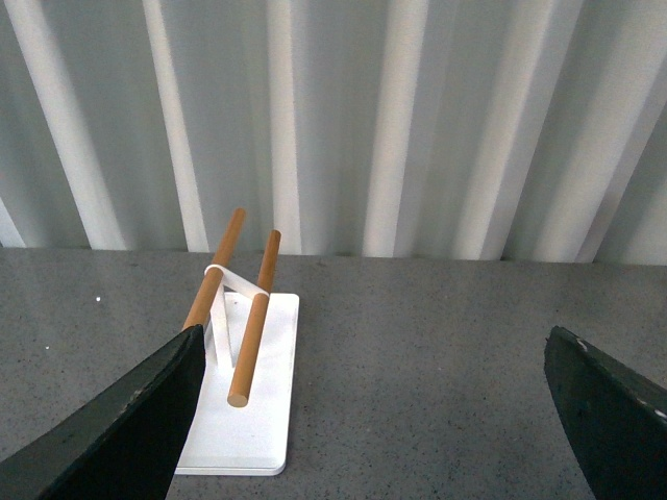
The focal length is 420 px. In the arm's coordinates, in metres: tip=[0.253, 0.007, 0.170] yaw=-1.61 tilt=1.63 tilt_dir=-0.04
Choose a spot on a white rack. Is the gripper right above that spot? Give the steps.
White rack: pixel (245, 418)
Going straight down, the gripper lands: below the image
Gap right in the image ≈ -0.087 m
Gap up in the image ≈ 0.214 m
Image right, in the arm's axes = (cos(yaw), sin(yaw)) = (cos(-1.61), sin(-1.61)) = (-0.039, -0.999)
Image up, in the arm's axes = (-sin(yaw), cos(yaw)) = (0.999, -0.039)
Move = gap right * image right + gap up * image up = -0.087 * (-0.039, -0.999) + 0.214 * (0.999, -0.039) = (0.217, 0.079) m
Target = tip + move = (0.253, 0.007) + (0.217, 0.079) = (0.470, 0.086) m
Length of the move = sqrt(0.217^2 + 0.079^2) = 0.231 m
Lined up (within 0.02 m)? 0.231 >= 0.02, so no
